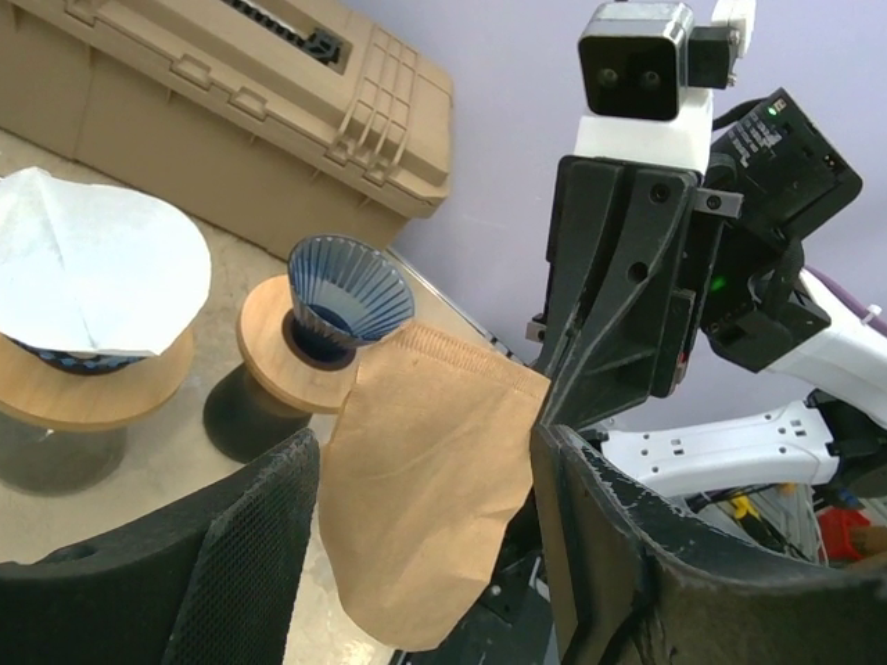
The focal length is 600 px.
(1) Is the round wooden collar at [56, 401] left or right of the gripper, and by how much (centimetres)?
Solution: 21.2 centimetres left.
